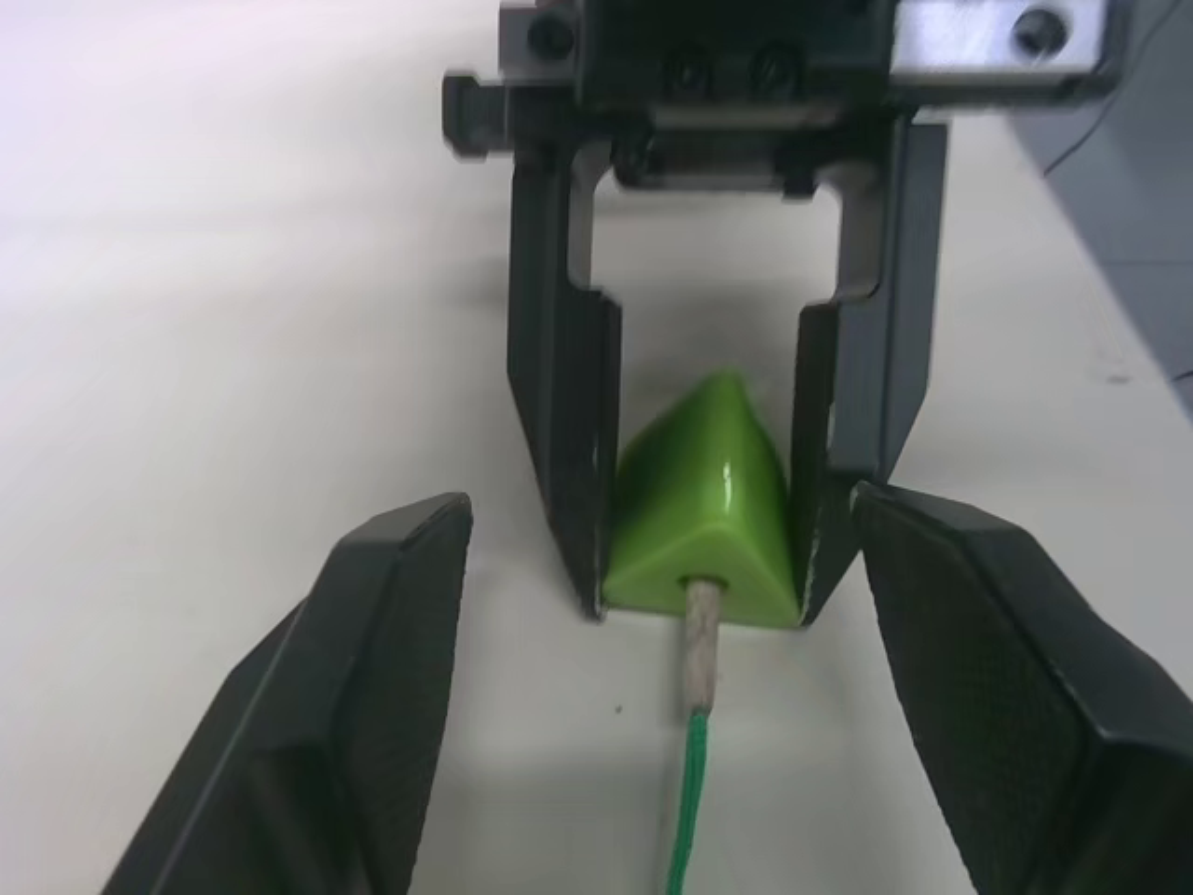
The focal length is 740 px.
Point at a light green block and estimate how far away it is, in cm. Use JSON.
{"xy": [698, 493], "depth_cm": 10.0}
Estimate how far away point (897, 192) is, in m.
0.098
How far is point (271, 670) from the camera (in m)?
0.061
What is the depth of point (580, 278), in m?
0.110
